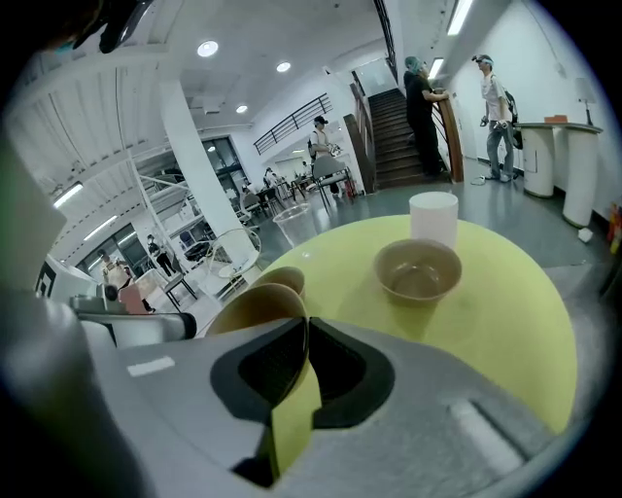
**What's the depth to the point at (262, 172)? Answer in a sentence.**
Its depth is about 6.50 m.

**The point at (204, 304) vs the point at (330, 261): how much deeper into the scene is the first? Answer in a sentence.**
I'd say 1.46 m.

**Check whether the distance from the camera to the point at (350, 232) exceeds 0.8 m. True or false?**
False.

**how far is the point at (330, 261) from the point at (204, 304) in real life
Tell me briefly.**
About 2.29 m, straight-line.

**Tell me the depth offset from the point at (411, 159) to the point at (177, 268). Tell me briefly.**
Looks like -0.27 m.

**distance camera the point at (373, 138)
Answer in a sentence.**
That's 2.76 m.

